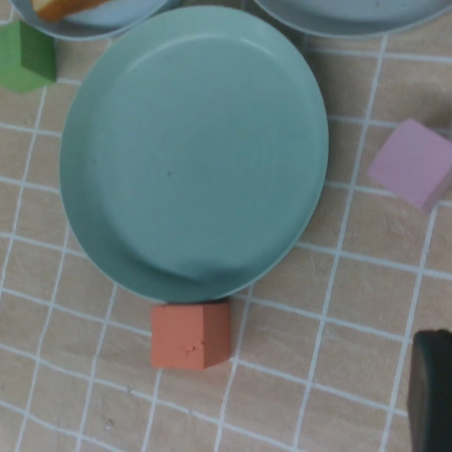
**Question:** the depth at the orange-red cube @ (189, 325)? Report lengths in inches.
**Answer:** 12.7 in

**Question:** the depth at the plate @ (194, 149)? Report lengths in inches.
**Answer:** 14.5 in

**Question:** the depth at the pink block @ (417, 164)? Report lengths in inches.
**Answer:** 11.2 in

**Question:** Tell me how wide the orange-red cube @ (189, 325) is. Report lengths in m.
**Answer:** 0.046 m

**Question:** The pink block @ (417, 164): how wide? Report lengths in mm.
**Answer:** 39 mm

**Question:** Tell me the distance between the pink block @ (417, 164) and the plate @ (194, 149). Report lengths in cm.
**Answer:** 14.9 cm

